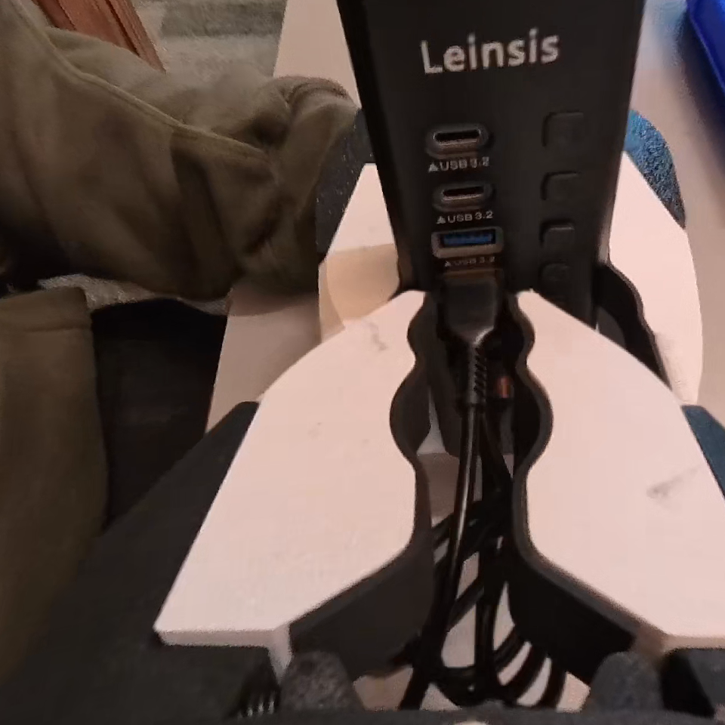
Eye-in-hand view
depth at the spot at (251, 638) - 67 mm
the spot at (498, 625) distance to camera - 197 mm
farther of the spot at (629, 208) and the spot at (277, 340) - the spot at (277, 340)
depth of the spot at (358, 463) - 86 mm
